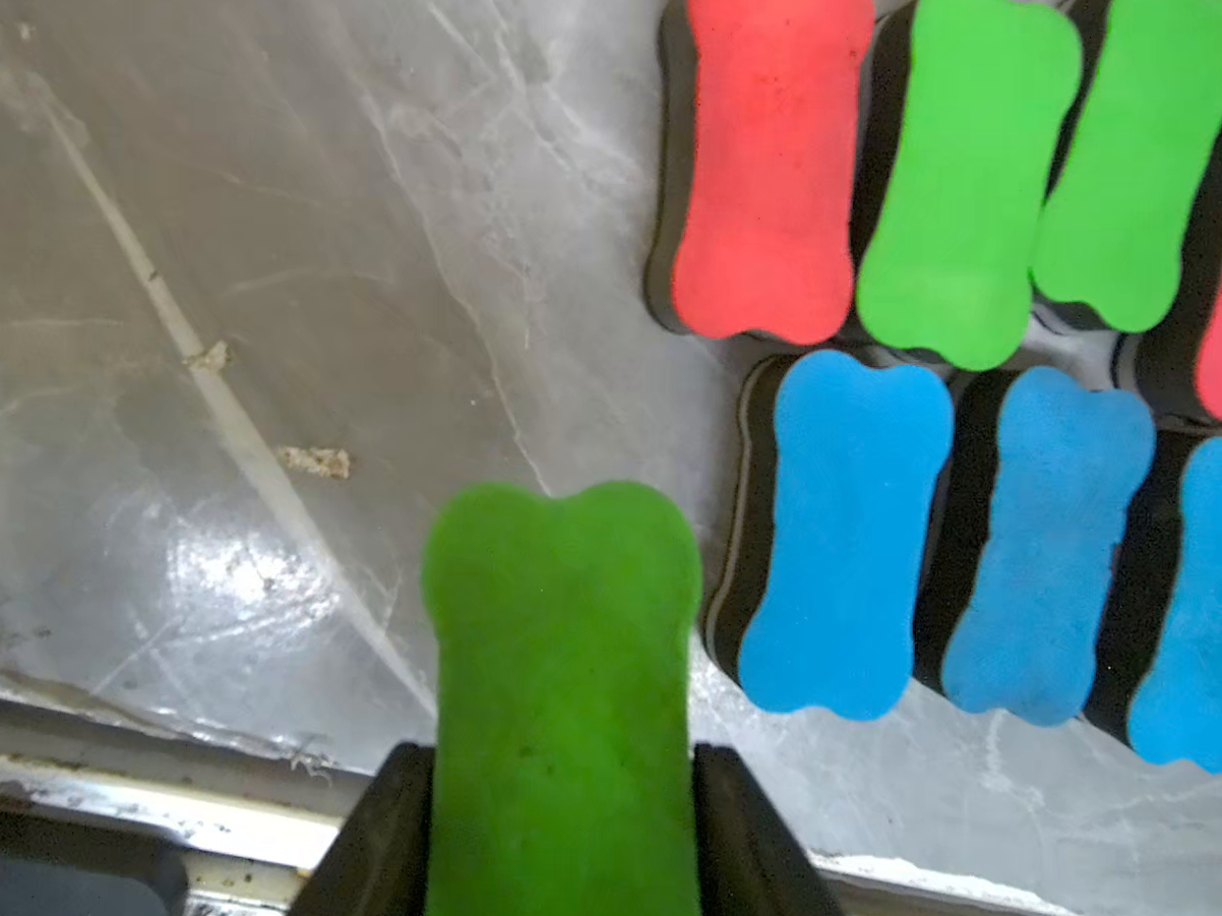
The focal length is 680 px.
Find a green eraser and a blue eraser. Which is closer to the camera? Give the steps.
Green eraser: at (570, 795), depth ≈ 8.8 cm
Blue eraser: at (1072, 439), depth ≈ 15.0 cm
Depths: 8.8 < 15.0
Answer: green eraser
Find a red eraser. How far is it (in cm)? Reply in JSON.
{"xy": [781, 20], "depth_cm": 13.3}
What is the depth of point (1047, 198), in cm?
14.7
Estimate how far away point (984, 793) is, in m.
0.173
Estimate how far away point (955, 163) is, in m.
0.140
